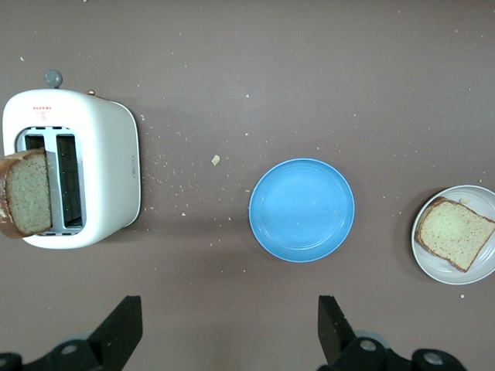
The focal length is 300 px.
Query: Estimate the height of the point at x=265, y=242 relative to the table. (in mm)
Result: 16 millimeters.
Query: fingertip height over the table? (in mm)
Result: 416 millimeters.
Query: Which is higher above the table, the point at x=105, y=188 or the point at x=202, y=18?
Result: The point at x=105, y=188.
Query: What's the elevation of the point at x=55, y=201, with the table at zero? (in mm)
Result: 158 millimeters.
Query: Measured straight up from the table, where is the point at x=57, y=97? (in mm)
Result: 160 millimeters.
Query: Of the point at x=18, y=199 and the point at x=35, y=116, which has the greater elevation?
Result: The point at x=18, y=199.
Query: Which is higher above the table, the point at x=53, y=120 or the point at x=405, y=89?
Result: The point at x=53, y=120.
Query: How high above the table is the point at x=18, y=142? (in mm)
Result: 160 millimeters.
